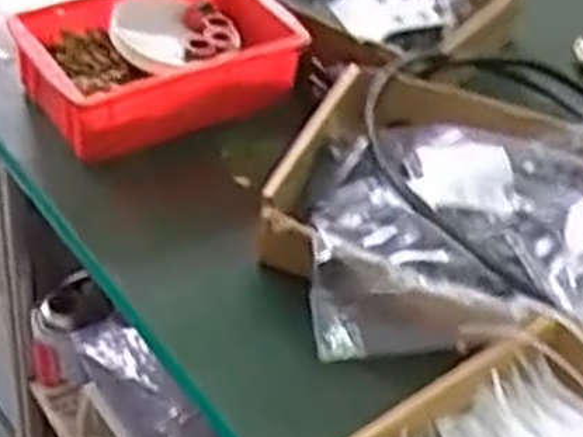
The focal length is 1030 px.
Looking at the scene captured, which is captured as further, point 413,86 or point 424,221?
point 413,86

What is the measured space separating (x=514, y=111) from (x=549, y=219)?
12.9 centimetres

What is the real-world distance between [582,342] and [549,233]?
0.103 metres

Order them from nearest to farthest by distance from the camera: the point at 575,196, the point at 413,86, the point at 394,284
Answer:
the point at 394,284 → the point at 575,196 → the point at 413,86

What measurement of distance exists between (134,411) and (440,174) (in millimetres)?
329

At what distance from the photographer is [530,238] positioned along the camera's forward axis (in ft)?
2.214

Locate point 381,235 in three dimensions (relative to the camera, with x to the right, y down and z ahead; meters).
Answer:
(0.056, 0.012, 0.662)

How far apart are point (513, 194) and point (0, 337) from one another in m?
1.192

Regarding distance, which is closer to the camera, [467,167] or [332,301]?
[332,301]

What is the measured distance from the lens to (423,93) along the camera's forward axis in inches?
30.95

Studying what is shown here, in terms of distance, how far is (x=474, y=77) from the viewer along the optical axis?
2.672 feet

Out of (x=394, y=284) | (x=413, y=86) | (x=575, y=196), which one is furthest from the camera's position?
(x=413, y=86)

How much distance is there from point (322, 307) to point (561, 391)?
0.480 ft

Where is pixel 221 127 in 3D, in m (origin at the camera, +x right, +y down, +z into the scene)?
(-0.055, -0.070, 0.802)

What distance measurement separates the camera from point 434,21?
0.923 metres

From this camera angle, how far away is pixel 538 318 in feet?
1.971

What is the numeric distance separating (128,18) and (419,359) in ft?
1.218

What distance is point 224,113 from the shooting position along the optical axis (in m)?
0.790

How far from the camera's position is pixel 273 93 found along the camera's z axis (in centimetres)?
80.3

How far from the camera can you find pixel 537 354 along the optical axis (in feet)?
1.966

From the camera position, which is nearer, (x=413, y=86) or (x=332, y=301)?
(x=332, y=301)

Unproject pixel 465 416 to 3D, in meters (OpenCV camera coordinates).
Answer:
(0.094, 0.108, 0.562)

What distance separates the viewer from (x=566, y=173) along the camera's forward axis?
739 mm
